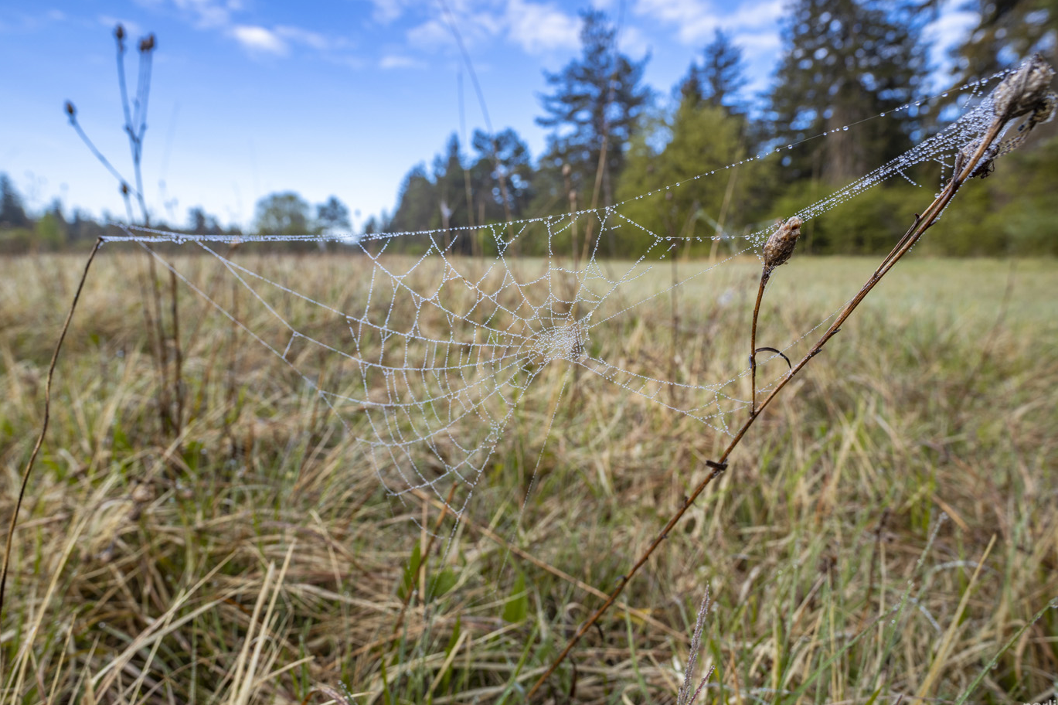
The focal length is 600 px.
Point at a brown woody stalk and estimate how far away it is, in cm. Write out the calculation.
Position in the image: (1006, 107)
Endpoints: (525, 697), (1046, 66)
Span in pixels = √((1046 - 525)² + (697 - 66)²) = 818 px
Actual span ≈ 34.0 cm
Distance from the camera = focal length × actual span / span in pixels = 600 × 34.0 / 818 = 24.9 cm
